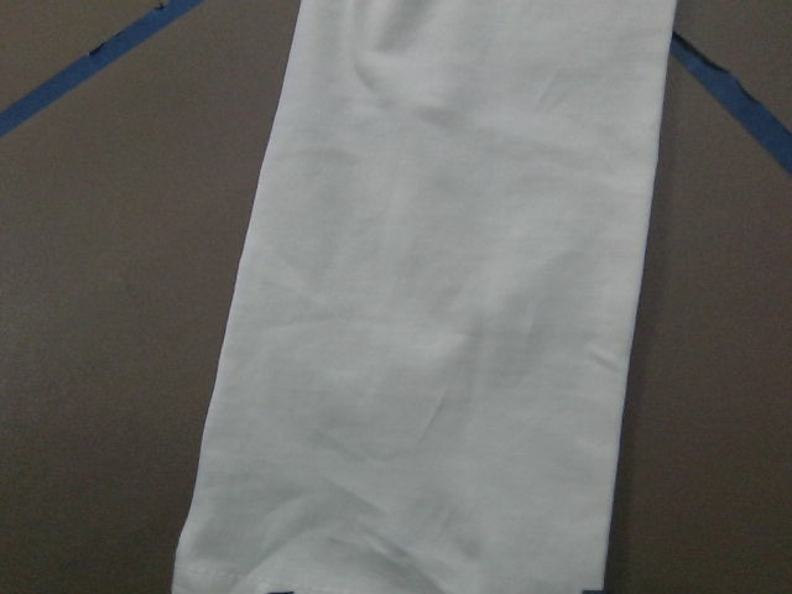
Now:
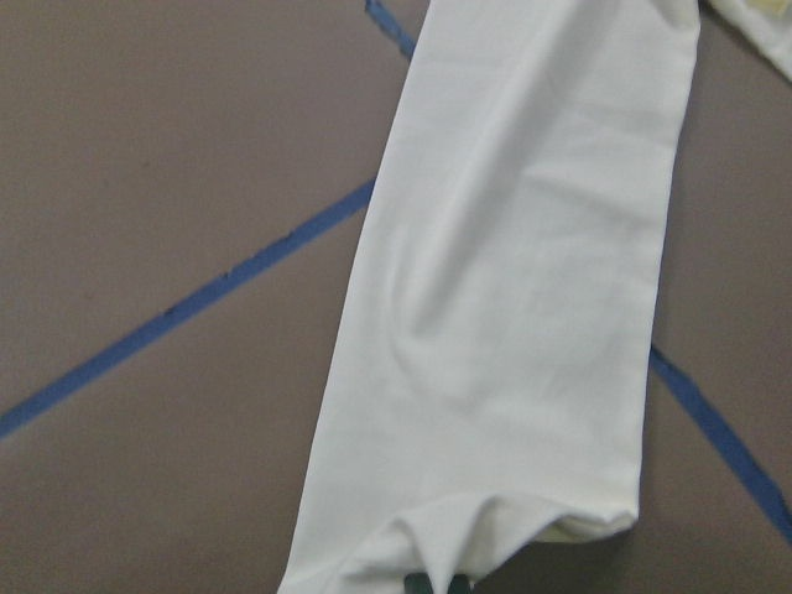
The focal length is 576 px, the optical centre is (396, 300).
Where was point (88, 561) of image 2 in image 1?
[14, 326]
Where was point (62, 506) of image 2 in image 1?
out of view
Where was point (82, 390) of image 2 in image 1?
out of view
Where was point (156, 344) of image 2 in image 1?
[82, 88]
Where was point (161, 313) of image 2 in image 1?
[86, 54]
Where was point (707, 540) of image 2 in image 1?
[750, 247]
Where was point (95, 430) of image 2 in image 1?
[16, 186]
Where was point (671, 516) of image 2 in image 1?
[705, 224]
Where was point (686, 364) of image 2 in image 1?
[722, 55]
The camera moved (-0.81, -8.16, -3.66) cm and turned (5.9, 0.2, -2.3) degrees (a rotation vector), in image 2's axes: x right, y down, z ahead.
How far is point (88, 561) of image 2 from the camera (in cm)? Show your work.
Match in image 1: (14, 326)
Lens distortion: small
With the camera's turn undone = (14, 326) rotated by (-5.9, -0.2, 2.3) degrees = (6, 370)
Disparity in y = 370 - 561 = -191 px
Pixels from centre = 370 - 300 = 70 px
Depth = (focal length · move down - pixels from centre · move ahead) / disparity = (576 · (-8.16) - 70 · (-3.66)) / (-191) = (-4700.16 - (-256.2)) / (-191) = -4443.96 / (-191) = 23.3 cm
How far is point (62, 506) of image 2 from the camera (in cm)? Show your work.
Match in image 1: out of view, so can't triangulate
Depth ≈ 24.0 cm
